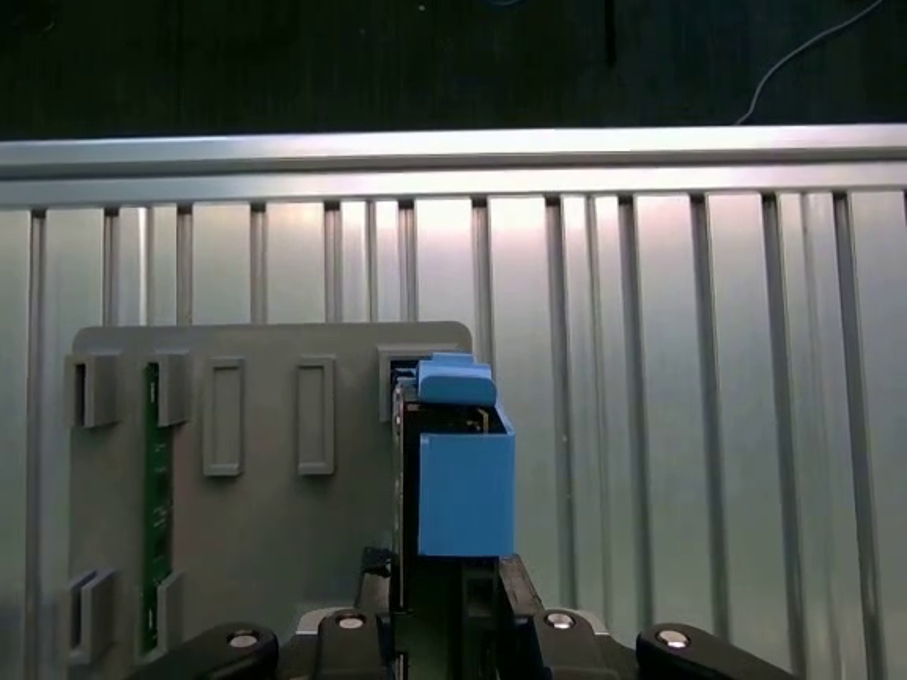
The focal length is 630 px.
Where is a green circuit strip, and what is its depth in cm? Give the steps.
Pixel: (156, 569)
Endpoints: (156, 365), (156, 646)
Size in the image = 646 - 365 = 281 px
True size ~ 13.4 cm
Distance from the camera = focal length * true size / size in the image = 630 * 13.4 / 281 = 30.0 cm
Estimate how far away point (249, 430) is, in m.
0.314
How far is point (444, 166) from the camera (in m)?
0.337
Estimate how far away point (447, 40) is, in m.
1.180
